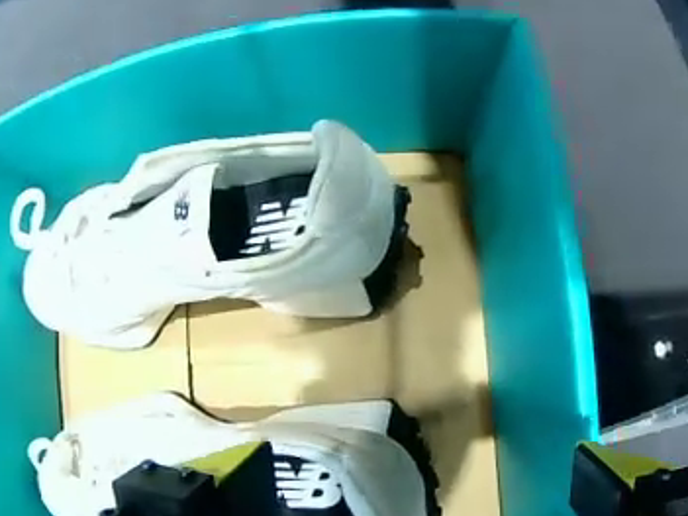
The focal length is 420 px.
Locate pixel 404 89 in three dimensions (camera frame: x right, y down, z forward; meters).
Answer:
(0.031, -0.098, 0.224)

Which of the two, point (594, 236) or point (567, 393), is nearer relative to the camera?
point (567, 393)

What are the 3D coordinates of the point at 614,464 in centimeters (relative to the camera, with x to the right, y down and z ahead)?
(6.0, 4.7, 7.1)

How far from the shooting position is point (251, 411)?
0.268 metres

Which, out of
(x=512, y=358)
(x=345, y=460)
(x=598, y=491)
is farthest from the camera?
(x=512, y=358)

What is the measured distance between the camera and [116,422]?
274 millimetres

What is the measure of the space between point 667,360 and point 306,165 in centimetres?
30.1

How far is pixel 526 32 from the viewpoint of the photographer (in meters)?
0.163

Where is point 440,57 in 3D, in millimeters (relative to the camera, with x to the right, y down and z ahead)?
(45, -106, 196)

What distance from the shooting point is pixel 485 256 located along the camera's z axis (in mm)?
256

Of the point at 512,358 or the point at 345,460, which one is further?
the point at 512,358

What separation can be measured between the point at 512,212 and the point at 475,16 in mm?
101

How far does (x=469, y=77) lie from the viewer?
209 millimetres

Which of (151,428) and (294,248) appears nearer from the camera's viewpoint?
(294,248)

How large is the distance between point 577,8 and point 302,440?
46.3cm

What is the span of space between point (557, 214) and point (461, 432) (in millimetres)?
170

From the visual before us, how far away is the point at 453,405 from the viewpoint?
0.253m

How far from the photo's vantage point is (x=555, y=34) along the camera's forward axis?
0.325 m

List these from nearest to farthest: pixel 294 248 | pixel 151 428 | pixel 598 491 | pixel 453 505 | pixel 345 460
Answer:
pixel 598 491 < pixel 345 460 < pixel 294 248 < pixel 453 505 < pixel 151 428

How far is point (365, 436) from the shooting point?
7.50 inches

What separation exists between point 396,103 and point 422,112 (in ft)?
0.063

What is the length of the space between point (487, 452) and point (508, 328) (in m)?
0.097

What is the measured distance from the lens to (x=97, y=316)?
0.231 meters
